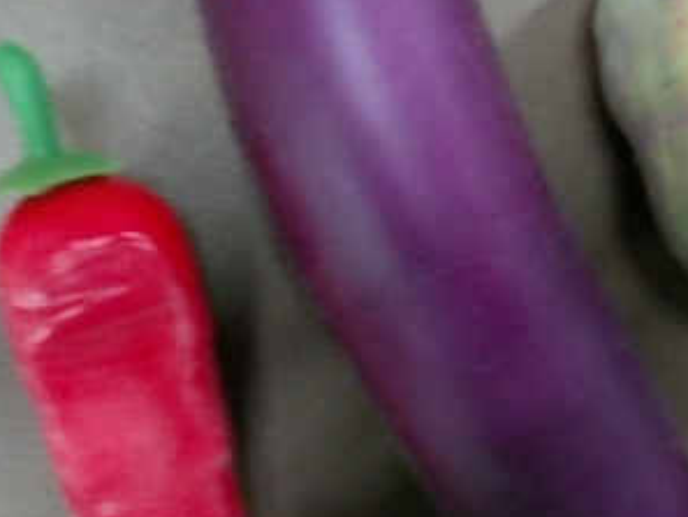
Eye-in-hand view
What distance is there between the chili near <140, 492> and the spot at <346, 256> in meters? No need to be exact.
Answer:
approx 0.05 m
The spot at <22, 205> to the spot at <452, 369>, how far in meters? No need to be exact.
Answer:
About 0.07 m.
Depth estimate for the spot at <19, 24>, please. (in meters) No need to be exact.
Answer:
That's 0.14 m.
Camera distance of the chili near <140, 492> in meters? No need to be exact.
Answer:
Close to 0.13 m.
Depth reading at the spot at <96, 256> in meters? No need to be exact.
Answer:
It's 0.12 m away.
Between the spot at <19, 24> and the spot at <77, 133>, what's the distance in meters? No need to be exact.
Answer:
Estimated: 0.02 m.
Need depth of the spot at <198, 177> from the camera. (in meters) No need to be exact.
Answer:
0.15 m from the camera.
